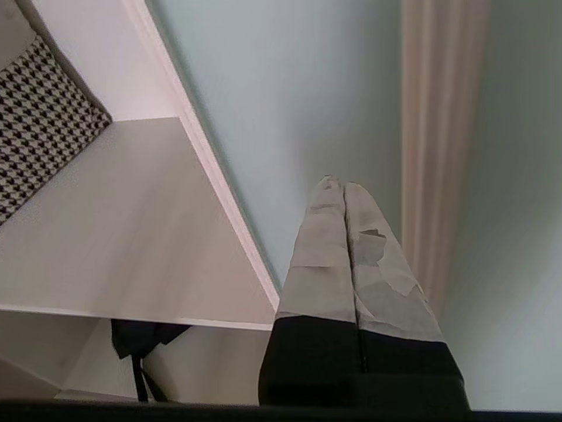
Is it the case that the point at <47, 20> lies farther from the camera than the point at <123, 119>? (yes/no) No
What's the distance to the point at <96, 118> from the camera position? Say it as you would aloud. Eighty-six centimetres
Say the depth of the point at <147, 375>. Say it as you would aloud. Ninety-four centimetres
